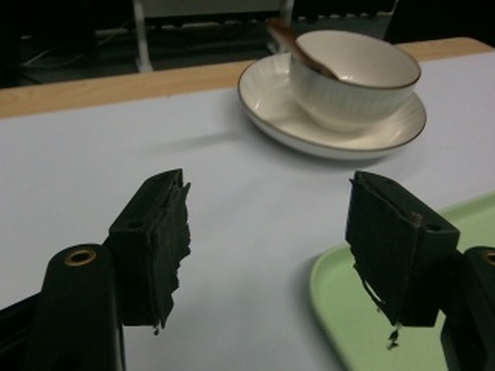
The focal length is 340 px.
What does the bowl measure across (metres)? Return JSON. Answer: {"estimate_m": 0.099}
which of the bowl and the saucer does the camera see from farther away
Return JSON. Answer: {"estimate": "saucer"}
